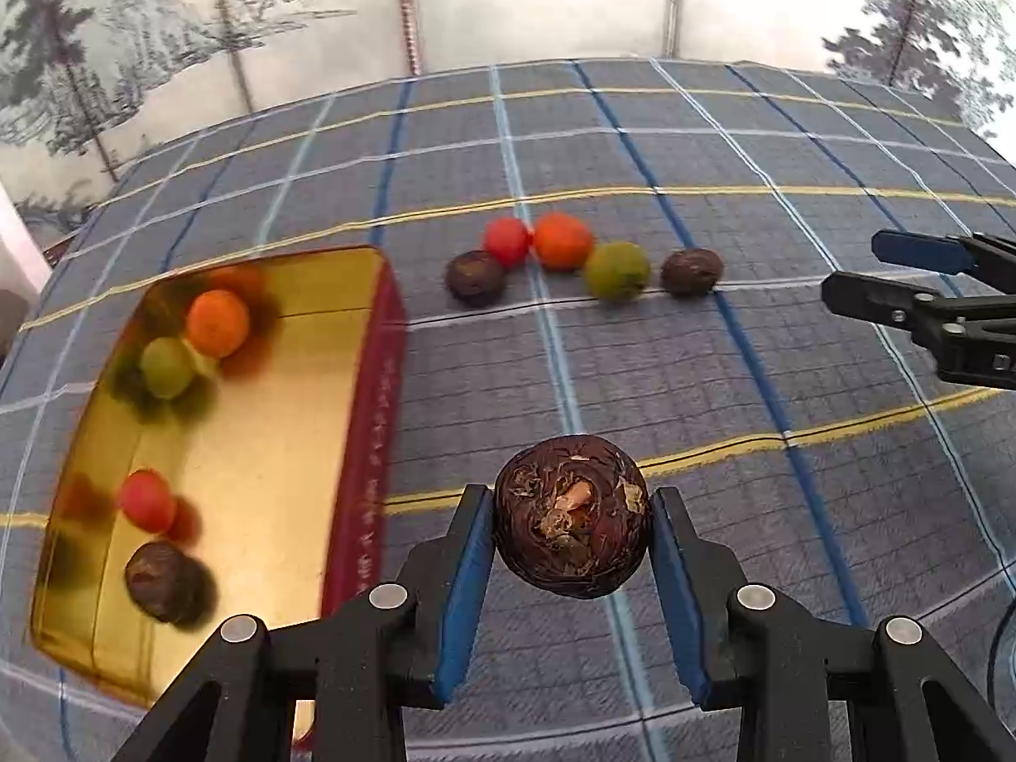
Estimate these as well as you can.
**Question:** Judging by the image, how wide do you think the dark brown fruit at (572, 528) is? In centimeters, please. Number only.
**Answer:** 3.4

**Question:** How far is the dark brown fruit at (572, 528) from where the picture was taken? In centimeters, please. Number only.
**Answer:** 10.0

